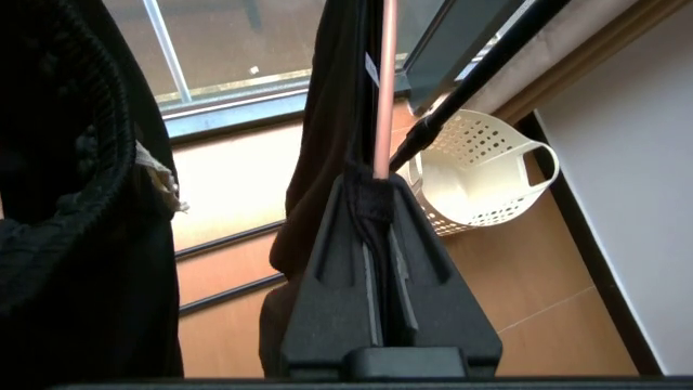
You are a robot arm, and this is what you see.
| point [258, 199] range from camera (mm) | 1201 |
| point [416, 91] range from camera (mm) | 1354 |
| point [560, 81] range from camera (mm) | 1068 |
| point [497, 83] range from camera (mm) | 1162 |
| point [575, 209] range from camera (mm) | 1387 |
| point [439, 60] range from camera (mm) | 1179 |
